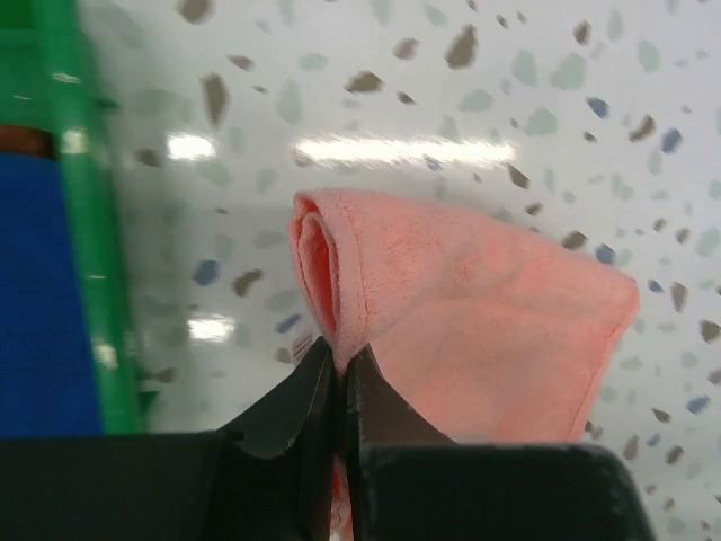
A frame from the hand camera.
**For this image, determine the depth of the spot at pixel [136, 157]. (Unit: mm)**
223

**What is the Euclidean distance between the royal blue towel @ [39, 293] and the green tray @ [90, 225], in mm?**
55

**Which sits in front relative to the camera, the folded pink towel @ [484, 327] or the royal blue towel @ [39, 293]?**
royal blue towel

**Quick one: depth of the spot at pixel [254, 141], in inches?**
9.1

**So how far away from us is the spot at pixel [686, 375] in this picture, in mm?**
313

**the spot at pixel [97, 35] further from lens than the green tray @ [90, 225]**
yes

